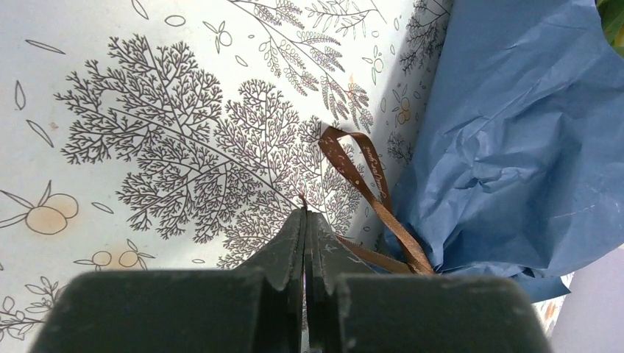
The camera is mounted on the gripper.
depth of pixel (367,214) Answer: 20.9 centimetres.
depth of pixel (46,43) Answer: 9.7 centimetres.
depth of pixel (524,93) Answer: 14.8 centimetres.
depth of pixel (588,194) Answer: 14.9 centimetres.
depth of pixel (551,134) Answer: 15.3 centimetres.
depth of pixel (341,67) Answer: 17.2 centimetres.
